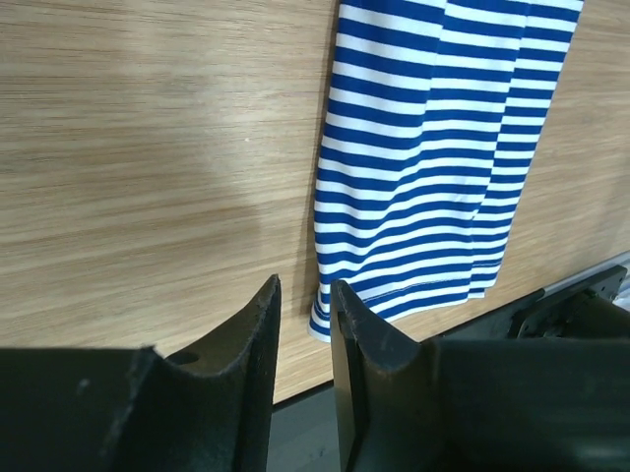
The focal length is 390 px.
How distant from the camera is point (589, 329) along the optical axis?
0.367 metres

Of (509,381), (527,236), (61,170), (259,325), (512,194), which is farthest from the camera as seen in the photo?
(527,236)

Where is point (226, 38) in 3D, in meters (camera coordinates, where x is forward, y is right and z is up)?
(0.130, -0.030, 0.068)

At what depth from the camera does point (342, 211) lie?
17.6cm

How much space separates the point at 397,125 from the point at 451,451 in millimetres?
143

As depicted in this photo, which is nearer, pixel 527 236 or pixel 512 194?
pixel 512 194

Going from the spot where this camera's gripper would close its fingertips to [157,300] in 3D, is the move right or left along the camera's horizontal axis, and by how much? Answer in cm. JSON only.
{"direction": "left", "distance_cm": 6.1}

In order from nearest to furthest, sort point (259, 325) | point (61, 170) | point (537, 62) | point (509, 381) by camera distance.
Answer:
point (509, 381) < point (259, 325) < point (61, 170) < point (537, 62)

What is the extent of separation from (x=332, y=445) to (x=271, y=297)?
20.0 centimetres

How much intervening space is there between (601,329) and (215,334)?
0.404m

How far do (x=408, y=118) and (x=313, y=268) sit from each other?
0.084 metres

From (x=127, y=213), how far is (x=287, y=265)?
0.248ft

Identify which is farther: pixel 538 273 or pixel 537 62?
pixel 538 273

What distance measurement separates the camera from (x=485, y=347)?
3.4cm

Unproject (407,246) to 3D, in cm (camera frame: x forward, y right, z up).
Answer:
(21.1, 5.0, -0.4)

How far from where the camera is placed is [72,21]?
108mm

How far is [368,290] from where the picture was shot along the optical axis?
8.18 inches

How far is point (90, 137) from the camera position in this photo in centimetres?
12.1

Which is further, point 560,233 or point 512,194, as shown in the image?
point 560,233

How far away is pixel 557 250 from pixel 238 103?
317 millimetres

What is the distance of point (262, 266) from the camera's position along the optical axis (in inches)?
7.03

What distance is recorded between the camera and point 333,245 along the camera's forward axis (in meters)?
0.182

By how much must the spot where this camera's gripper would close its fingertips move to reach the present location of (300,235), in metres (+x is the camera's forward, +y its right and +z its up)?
(0.033, -0.004, 0.020)

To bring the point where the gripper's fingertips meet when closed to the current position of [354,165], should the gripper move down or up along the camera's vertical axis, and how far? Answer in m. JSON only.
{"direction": "up", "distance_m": 0.049}

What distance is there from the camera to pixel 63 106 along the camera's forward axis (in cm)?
11.5

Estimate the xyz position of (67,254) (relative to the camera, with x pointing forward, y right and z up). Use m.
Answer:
(0.132, -0.086, -0.006)

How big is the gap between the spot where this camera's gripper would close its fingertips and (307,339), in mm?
77
